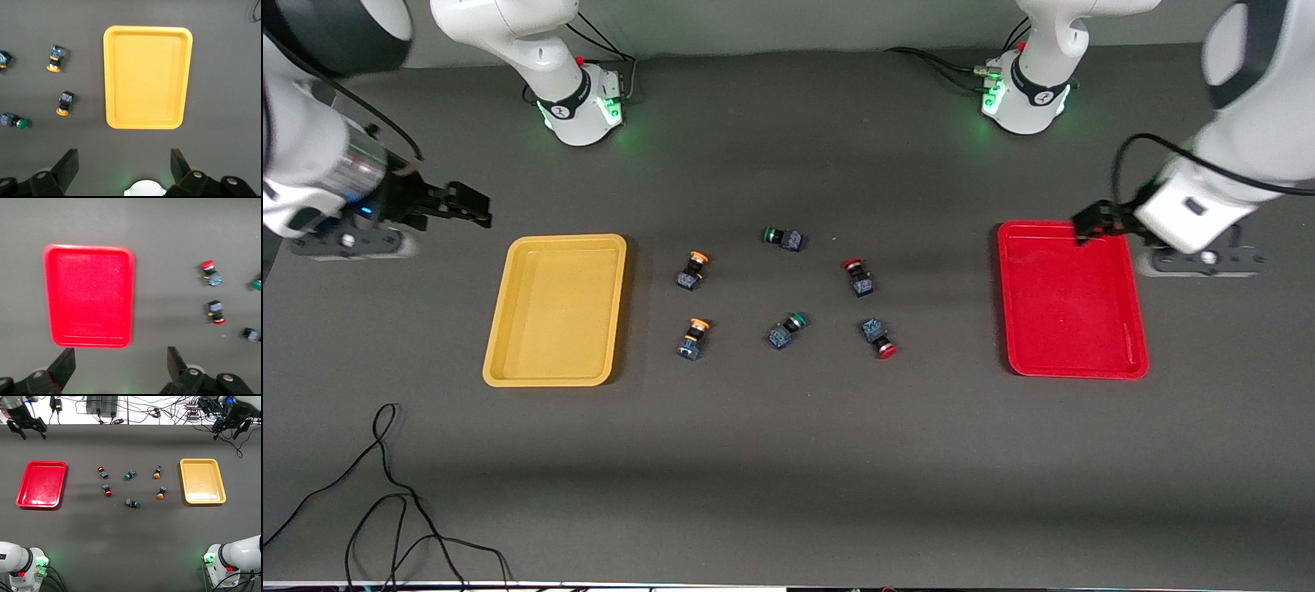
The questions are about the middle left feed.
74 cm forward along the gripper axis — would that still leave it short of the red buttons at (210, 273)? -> no
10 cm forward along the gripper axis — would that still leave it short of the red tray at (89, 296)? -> yes
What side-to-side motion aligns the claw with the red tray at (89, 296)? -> Centering the tool tip on the red tray at (89, 296) calls for a sideways translation of 0.127 m left.
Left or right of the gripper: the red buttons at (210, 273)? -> To grasp the red buttons at (210, 273), the jaws have to slide right.
